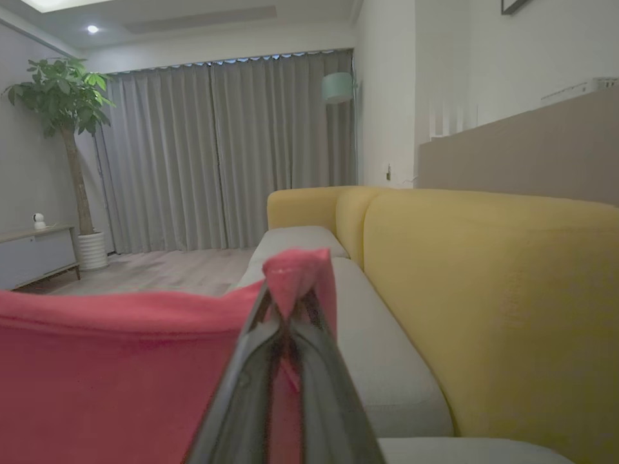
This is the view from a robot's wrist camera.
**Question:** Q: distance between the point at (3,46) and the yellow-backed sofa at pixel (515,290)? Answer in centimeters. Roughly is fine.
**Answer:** approx. 372 centimeters

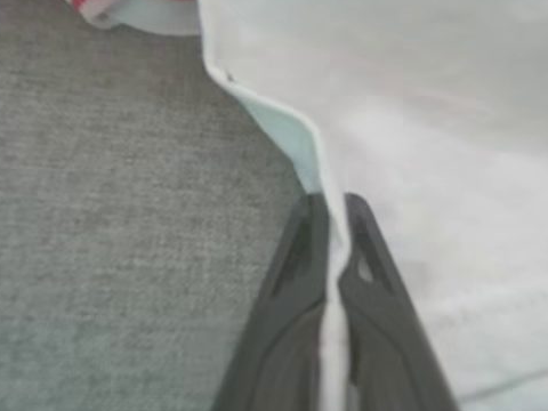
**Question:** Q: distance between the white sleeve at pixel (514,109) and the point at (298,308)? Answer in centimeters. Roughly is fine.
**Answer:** approx. 6 centimeters

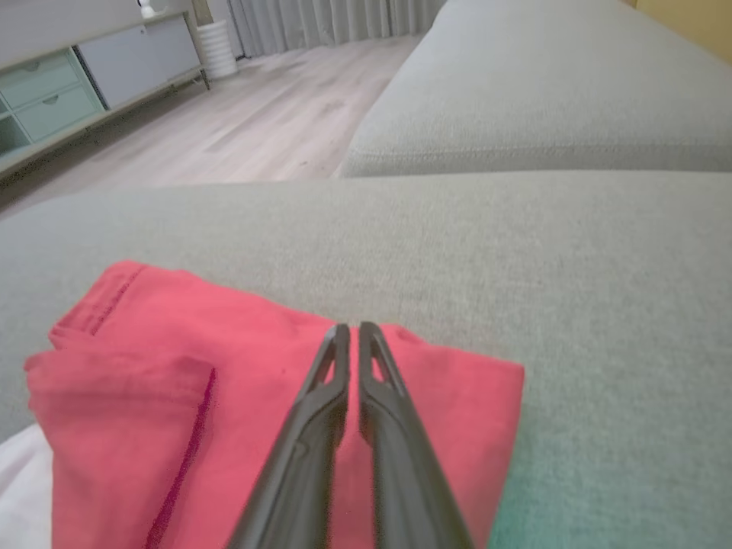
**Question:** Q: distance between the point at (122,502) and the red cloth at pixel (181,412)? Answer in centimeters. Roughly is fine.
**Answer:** approx. 3 centimeters

